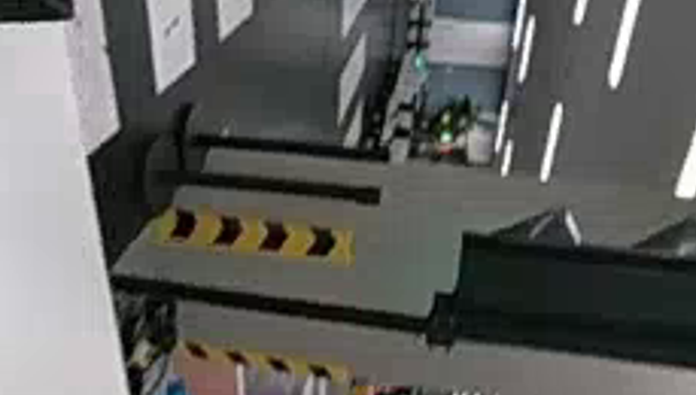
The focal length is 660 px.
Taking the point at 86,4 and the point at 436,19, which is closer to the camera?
the point at 86,4

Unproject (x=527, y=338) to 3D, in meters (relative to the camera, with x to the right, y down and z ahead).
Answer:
(0.447, 0.356, 1.665)

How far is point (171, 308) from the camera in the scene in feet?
8.931

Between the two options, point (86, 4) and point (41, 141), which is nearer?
point (41, 141)

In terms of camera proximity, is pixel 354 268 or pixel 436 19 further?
pixel 436 19

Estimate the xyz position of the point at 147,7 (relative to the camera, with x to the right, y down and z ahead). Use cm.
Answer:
(-72.8, -68.8, 236.5)

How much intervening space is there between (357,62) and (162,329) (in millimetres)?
5927

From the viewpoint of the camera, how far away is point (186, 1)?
106.79 inches

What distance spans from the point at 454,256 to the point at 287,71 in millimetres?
2521

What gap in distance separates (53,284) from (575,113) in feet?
25.817

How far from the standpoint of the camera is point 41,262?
553 mm

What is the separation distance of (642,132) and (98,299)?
539.2 centimetres

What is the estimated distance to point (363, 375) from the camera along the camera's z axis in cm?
281.1

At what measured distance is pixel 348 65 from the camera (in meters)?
7.452

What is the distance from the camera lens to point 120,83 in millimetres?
2228

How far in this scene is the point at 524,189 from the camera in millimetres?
3012

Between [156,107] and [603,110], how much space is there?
210.26 inches

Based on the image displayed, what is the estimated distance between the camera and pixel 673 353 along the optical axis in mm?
1616

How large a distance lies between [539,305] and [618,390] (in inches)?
47.60

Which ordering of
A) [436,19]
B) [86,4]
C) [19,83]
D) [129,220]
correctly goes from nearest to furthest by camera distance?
1. [19,83]
2. [86,4]
3. [129,220]
4. [436,19]

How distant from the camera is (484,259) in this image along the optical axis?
1727 mm

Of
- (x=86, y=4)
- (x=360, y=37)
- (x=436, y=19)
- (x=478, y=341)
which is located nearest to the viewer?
(x=478, y=341)

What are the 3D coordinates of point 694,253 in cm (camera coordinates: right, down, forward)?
(94.4, 15.5, 183.2)
